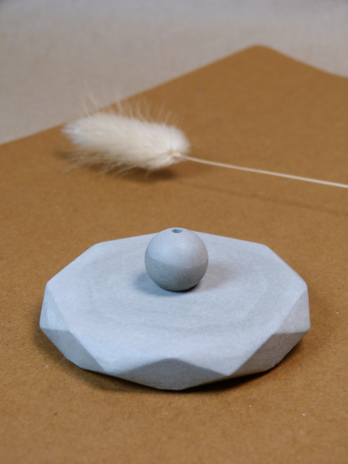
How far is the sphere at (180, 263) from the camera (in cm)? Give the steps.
Opposite edges: (144, 259), (208, 259)
Actual size ≈ 2.3 cm
Size in the image = 208 − 144 = 64 px
Focal length ≈ 880 px
Depth = focal length × actual size ÷ size in the image = 880 × 2.3 ÷ 64 = 31.6 cm
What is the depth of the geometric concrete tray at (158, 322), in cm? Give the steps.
Opposite edges: (39, 315), (308, 307)
Actual size ≈ 10.1 cm
Size in the image = √((308 − 39)² + (315 − 307)²) = 269 px
Depth = focal length × actual size ÷ size in the image = 880 × 10.1 ÷ 269 = 33.0 cm
